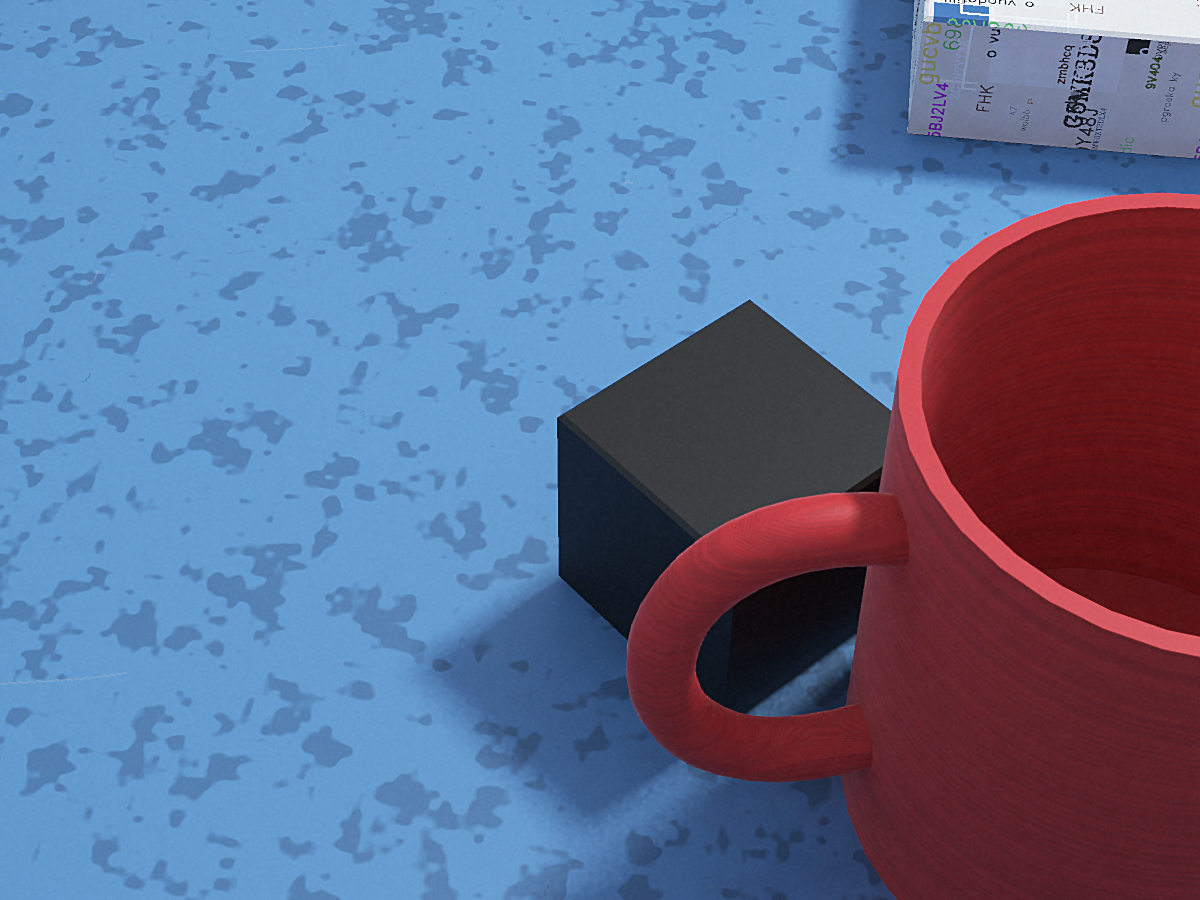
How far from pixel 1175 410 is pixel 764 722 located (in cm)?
8.3

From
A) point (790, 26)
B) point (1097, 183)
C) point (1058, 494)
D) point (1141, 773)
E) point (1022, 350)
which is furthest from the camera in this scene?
point (790, 26)

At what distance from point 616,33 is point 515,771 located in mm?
193

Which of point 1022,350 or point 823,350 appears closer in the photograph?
point 1022,350

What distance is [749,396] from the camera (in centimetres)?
35.3

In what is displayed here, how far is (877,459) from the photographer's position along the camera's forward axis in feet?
1.128

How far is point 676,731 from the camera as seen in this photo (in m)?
0.315

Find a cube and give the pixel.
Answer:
(708, 469)

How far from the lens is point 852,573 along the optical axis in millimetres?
357

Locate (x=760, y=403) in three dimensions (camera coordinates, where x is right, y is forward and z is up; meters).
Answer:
(0.026, 0.352, 0.007)

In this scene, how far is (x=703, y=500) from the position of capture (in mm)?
338

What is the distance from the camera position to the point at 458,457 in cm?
40.0

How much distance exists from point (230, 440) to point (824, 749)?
5.23 inches

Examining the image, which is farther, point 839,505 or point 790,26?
point 790,26

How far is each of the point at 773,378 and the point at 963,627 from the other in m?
0.080

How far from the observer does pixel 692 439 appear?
34.6 centimetres

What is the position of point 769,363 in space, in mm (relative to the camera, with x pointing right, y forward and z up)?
(28, 358, 14)

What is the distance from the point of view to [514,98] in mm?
468
